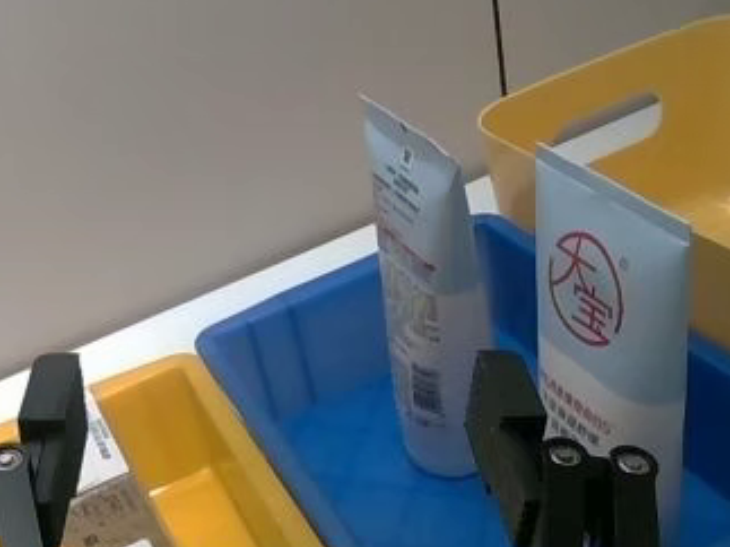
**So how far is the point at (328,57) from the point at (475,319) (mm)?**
271

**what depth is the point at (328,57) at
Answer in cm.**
59.3

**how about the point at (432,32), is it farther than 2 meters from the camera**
no

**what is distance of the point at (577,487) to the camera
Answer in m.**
0.156

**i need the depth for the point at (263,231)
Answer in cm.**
62.1

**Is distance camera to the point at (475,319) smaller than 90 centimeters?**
yes

